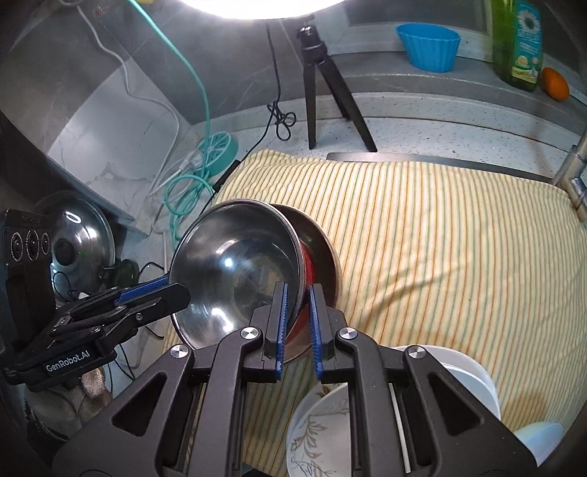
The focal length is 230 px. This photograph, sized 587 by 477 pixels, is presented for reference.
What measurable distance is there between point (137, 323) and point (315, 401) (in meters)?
0.158

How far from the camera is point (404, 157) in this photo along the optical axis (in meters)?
0.295

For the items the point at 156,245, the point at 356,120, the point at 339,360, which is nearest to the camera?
the point at 339,360

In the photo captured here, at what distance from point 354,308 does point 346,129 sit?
30.4 cm

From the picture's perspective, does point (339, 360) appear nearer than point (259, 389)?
Yes

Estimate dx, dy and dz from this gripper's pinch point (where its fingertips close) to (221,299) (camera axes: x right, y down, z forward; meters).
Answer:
(-0.058, 0.016, 0.037)

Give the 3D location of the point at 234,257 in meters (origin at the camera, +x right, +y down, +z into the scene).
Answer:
(-0.047, 0.020, 0.175)

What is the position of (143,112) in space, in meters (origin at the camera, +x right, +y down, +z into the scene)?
(-0.354, -0.281, 0.388)

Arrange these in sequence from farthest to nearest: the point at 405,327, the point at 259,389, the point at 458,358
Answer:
the point at 259,389
the point at 405,327
the point at 458,358

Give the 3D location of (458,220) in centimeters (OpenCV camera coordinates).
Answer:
(18.1, -1.2, 20.1)

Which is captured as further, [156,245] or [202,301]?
[156,245]

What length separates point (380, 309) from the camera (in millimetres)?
196

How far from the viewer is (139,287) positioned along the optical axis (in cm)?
14.1

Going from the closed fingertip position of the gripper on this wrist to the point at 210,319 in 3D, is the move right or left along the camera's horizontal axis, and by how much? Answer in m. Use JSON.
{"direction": "left", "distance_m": 0.065}

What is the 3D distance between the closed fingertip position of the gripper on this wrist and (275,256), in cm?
4.3

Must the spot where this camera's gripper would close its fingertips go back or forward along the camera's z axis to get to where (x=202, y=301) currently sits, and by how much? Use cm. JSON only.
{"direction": "forward", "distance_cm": 3.2}

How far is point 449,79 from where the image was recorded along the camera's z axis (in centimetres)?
23.3

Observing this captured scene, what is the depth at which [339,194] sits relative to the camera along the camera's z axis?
27.2 cm

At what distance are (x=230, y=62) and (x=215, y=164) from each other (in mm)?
212

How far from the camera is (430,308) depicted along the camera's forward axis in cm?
17.8

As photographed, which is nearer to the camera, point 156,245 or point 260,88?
point 260,88

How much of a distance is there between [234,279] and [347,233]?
0.133 m

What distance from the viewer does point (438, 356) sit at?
0.450ft

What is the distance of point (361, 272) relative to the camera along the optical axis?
21.8 centimetres

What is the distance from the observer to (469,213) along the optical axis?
198mm

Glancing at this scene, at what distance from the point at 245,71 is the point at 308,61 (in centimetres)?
18.8

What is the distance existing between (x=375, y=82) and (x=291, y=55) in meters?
0.148
